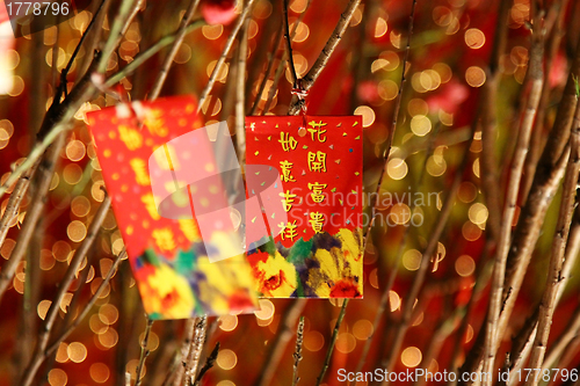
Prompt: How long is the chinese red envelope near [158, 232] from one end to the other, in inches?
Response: 4.3 inches

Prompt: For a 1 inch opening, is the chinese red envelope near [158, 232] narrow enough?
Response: no

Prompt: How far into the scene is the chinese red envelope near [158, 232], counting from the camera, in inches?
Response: 11.1 inches

